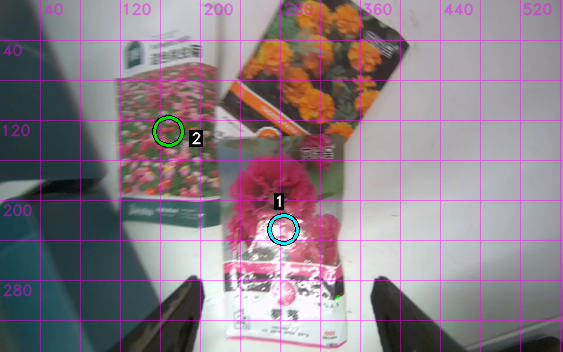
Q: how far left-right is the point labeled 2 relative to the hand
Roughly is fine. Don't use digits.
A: four inches to the left
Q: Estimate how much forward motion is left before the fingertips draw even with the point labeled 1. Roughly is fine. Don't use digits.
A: three inches
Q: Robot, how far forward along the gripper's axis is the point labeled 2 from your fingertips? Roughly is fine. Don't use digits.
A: four inches
